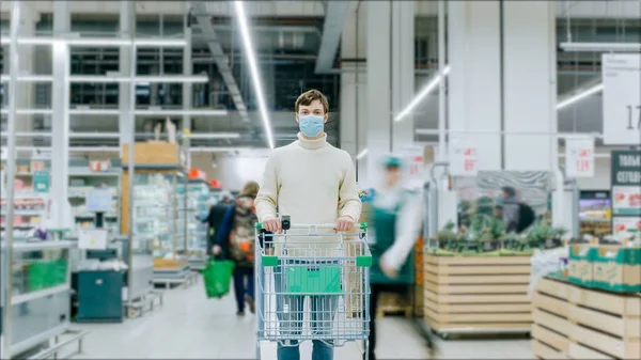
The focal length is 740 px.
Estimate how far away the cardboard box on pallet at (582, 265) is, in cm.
559.4
